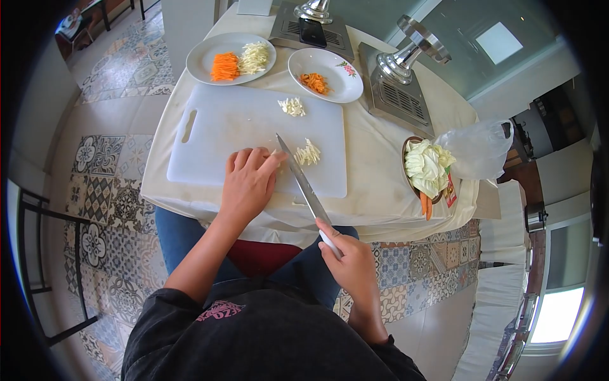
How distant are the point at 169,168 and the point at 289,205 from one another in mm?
238

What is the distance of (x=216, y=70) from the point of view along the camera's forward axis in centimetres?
32.9

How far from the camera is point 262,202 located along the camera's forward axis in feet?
1.019

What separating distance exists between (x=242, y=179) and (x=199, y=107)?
0.638 ft

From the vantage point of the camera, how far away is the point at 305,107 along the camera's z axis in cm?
40.1

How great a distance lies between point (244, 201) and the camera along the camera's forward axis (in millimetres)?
292

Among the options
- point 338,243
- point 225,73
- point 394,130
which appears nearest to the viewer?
point 338,243

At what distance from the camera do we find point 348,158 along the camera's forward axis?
0.417 meters

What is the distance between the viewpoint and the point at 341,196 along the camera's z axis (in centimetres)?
39.4

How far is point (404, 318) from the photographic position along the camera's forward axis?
1218 millimetres

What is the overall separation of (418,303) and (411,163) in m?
1.515

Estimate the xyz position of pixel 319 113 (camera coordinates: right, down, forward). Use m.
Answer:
(0.025, -0.182, 0.406)

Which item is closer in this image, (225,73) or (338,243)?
(338,243)

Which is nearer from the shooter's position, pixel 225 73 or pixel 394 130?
pixel 225 73

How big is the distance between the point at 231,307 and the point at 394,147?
1.656 feet

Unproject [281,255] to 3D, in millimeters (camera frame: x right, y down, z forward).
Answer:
(-93, 212, 669)

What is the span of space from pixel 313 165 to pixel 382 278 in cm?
117.2

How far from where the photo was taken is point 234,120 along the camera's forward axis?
13.45 inches

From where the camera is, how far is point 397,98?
48.2 cm

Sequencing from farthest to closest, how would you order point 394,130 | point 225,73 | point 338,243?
point 394,130 > point 225,73 > point 338,243

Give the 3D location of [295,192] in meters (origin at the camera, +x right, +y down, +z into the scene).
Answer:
(-0.022, -0.007, 0.359)

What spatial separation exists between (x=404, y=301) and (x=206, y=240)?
60.40 inches
